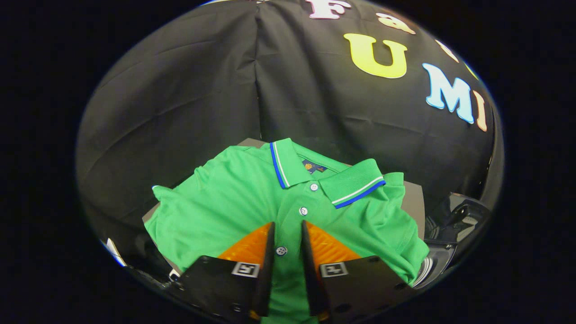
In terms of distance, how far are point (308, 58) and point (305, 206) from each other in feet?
2.54

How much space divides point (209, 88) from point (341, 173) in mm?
685

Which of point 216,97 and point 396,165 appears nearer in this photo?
point 216,97

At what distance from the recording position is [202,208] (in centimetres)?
15.7

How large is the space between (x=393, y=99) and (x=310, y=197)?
0.71m

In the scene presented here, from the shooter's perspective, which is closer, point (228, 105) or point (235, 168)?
point (235, 168)

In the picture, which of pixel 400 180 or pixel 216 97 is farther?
pixel 216 97

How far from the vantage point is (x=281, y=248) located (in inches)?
4.83

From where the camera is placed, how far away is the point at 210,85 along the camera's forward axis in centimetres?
49.1

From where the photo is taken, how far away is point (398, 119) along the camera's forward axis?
54.6 centimetres

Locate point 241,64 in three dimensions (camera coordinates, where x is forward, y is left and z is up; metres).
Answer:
(0.532, 0.255, 0.604)

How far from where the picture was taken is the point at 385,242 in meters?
0.10

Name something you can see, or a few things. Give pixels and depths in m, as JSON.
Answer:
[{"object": "black cloth wall", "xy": [202, 90], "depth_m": 0.478}, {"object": "green polo shirt", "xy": [234, 202], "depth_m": 0.173}, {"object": "white button", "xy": [281, 250], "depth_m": 0.121}]

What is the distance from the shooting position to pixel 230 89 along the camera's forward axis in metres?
0.58

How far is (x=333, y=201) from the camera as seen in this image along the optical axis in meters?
0.17

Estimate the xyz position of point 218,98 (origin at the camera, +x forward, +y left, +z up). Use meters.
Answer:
(0.558, 0.344, 0.378)

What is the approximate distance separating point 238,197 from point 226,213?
0.03 metres

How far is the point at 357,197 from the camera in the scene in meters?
0.16
